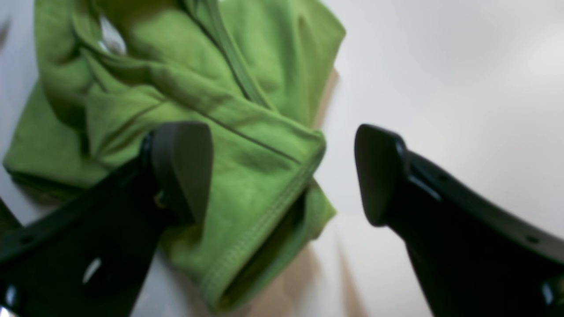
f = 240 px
Input: quick q: point [352, 99] farther from cam than point [178, 138]?
Output: Yes
Input: What's the spatial distance between point [178, 138] and point [540, 185] (cm)?
Output: 28.3 cm
Input: closer one? point [257, 50] / point [540, 185]
Output: Point [257, 50]
Input: Does the gap between the lens and point [140, 53] exceed 6 cm?
Output: Yes
